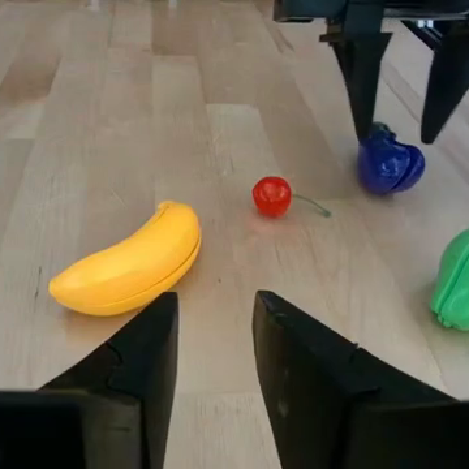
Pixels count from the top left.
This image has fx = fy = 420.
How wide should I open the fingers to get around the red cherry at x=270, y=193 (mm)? Probably around 24 mm.
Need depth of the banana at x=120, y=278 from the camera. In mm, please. About 208 mm from the camera.
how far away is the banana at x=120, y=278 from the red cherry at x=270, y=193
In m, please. It's about 0.117 m.
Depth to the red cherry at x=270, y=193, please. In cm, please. Approximately 26.8 cm.
